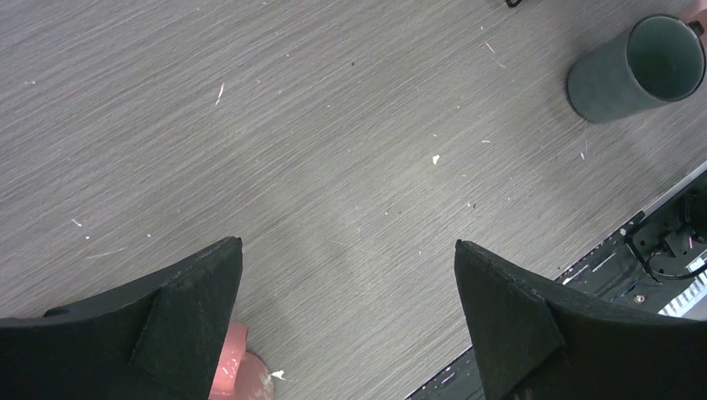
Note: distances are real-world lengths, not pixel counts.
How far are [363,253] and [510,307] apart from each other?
0.940 feet

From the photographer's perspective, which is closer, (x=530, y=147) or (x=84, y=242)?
(x=84, y=242)

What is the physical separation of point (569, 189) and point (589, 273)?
3.95 inches

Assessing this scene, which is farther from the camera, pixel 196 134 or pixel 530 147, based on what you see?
pixel 530 147

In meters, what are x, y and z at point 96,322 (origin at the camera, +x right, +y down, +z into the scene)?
(-0.047, 0.022, 0.065)

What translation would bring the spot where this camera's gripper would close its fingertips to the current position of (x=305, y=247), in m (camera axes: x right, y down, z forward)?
(-0.047, 0.029, 0.223)

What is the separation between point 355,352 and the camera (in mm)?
371

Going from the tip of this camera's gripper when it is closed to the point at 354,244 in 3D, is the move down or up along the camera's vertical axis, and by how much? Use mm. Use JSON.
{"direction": "down", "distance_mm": 27}

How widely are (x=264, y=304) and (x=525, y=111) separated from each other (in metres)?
0.364

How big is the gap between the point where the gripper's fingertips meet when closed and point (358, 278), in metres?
0.237

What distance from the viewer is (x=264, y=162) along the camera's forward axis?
373mm

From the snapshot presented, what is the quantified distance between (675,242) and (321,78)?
17.83 inches

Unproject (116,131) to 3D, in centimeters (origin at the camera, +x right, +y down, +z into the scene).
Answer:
(-23.6, -7.1, 35.5)

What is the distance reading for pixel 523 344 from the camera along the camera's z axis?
3.54 inches

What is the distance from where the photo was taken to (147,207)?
354 mm

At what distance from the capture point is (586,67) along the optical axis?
0.398 metres

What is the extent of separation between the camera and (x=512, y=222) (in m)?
0.407

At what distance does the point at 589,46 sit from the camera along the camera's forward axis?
44.1 centimetres

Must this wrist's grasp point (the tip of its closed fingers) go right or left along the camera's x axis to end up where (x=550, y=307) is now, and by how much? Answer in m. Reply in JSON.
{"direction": "right", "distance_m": 0.046}

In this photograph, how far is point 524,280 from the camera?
3.82 inches

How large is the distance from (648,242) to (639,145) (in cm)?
12.0

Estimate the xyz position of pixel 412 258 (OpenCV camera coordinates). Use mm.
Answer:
(64, 60, 387)

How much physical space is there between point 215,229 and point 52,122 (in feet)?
0.619

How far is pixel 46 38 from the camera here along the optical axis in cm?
35.3
